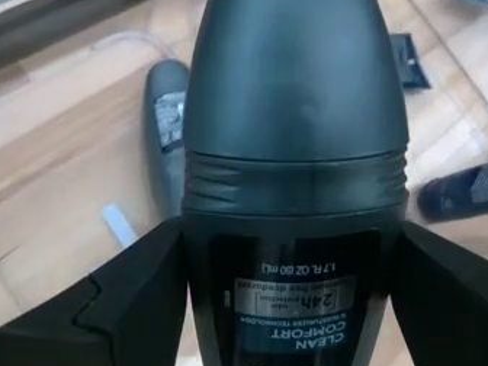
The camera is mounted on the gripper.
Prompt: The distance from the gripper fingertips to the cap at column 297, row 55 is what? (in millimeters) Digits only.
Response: 47

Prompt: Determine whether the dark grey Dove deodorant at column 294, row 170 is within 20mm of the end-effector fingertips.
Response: no

